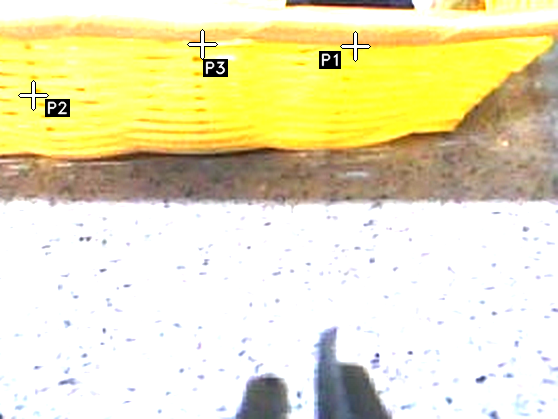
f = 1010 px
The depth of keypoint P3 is twenty-six centimetres.
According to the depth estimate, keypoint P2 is twenty-eight centimetres from the camera.
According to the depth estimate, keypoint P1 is twenty-five centimetres from the camera.
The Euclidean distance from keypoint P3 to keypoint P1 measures four centimetres.
